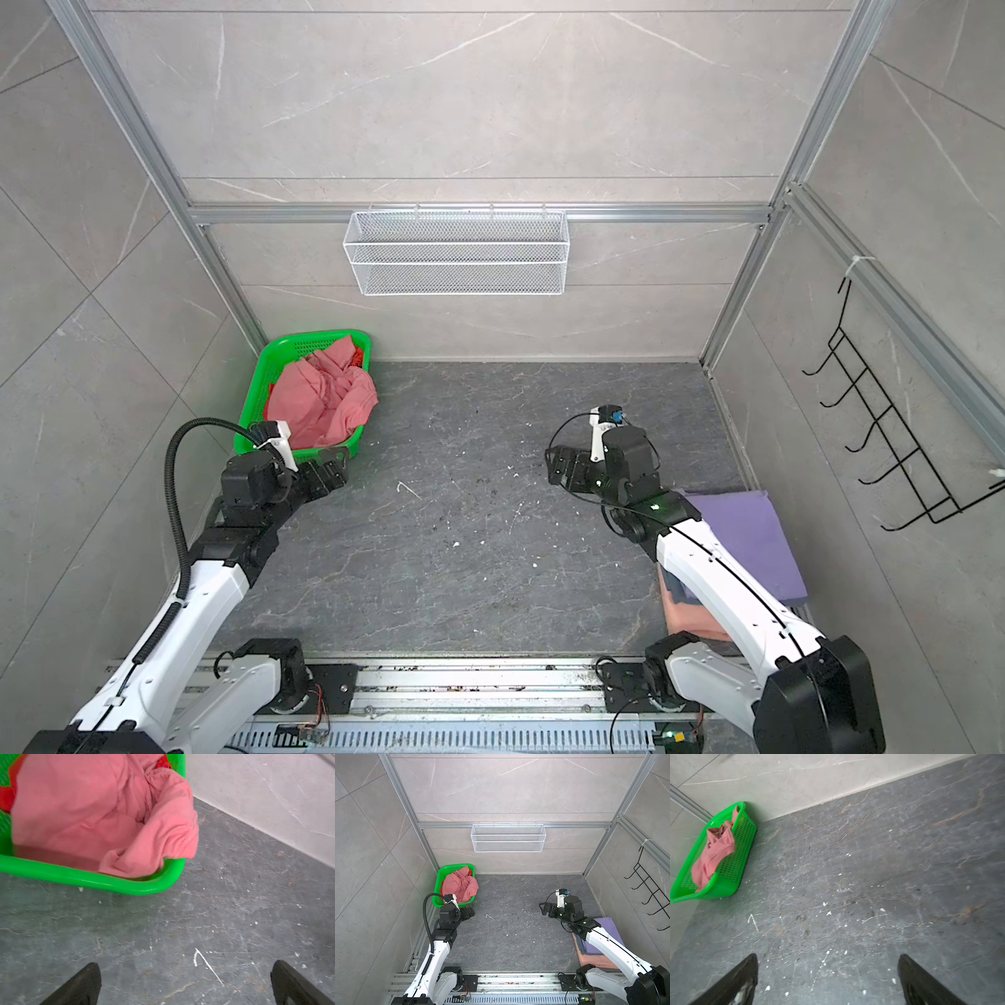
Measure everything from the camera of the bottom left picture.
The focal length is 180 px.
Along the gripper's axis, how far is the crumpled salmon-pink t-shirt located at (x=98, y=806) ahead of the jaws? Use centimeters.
roughly 23.4 cm
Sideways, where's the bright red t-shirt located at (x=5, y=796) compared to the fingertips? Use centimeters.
22.2 cm to the left
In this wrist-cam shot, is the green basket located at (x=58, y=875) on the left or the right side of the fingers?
left
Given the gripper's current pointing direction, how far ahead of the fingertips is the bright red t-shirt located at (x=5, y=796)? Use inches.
roughly 7.0 in
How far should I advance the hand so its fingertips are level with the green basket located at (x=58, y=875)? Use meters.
roughly 0.092 m
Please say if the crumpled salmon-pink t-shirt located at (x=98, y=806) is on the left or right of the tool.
left
